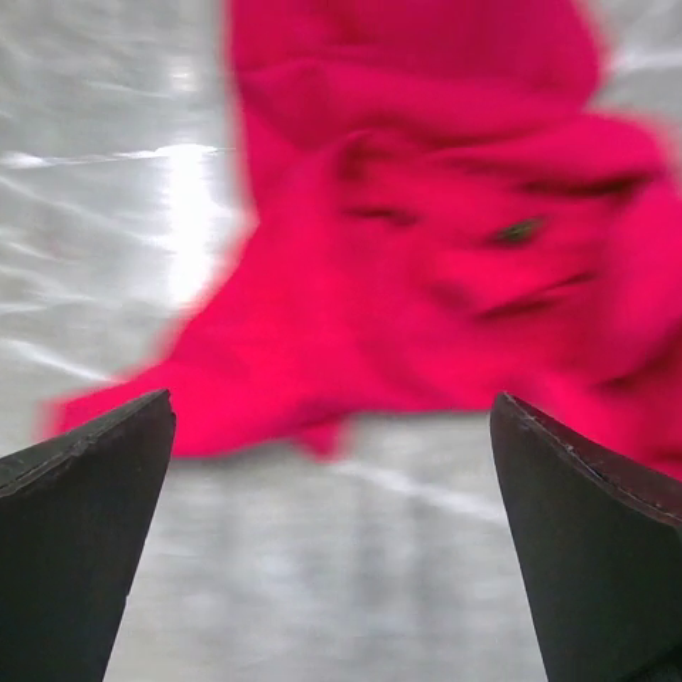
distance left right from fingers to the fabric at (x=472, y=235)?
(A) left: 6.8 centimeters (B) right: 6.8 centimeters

(B)

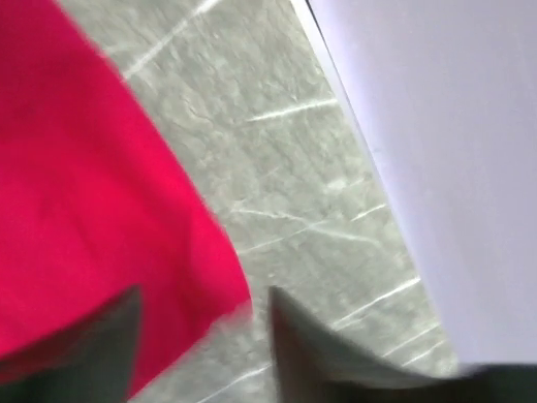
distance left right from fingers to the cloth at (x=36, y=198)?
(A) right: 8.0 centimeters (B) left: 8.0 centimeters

(B)

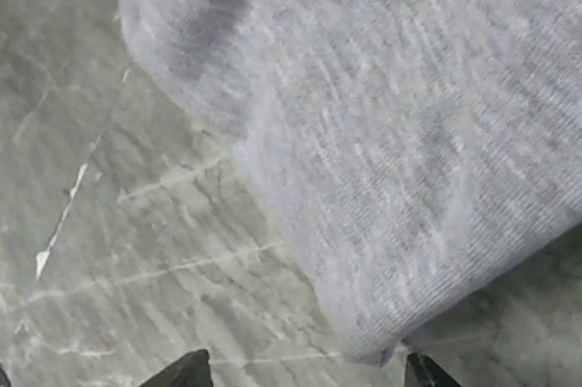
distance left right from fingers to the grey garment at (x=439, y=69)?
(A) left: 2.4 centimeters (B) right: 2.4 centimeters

(B)

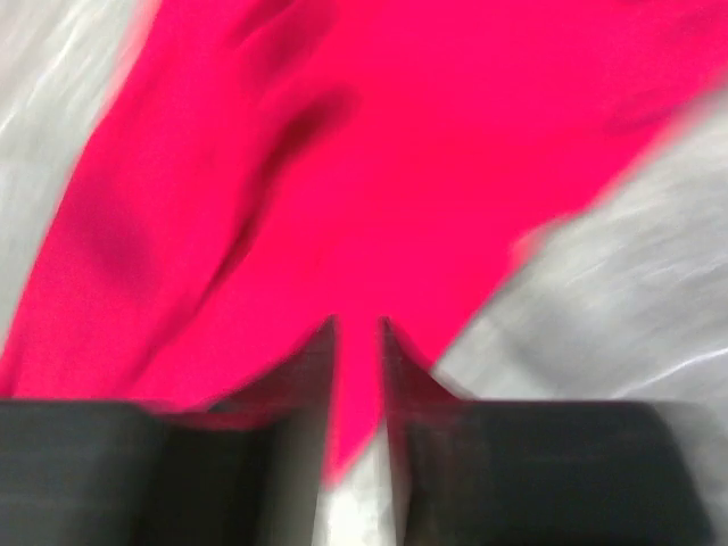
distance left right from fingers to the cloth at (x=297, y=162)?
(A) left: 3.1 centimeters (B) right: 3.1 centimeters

(A)

